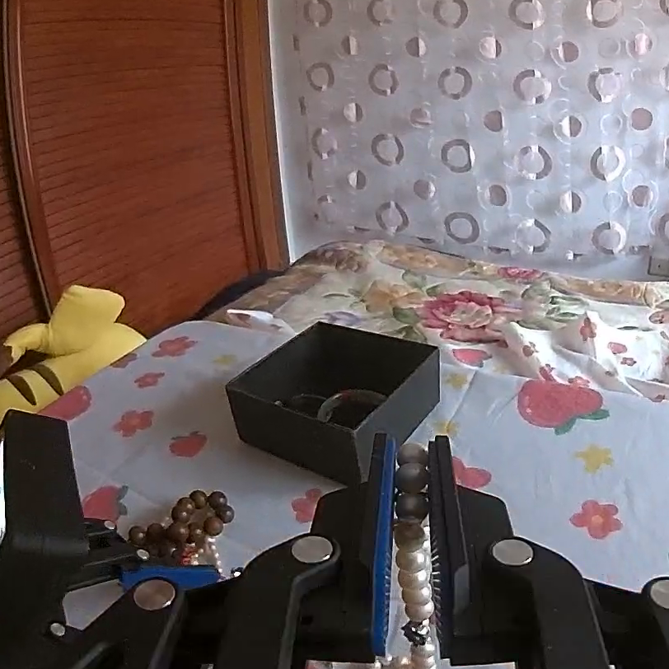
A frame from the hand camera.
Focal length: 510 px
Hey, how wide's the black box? 15.7 cm
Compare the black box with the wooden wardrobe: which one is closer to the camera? the black box
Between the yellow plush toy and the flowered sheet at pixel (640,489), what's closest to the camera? the flowered sheet
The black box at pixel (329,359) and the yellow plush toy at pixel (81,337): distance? 54.4 cm
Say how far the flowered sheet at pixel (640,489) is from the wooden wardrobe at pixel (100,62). 120.8 cm
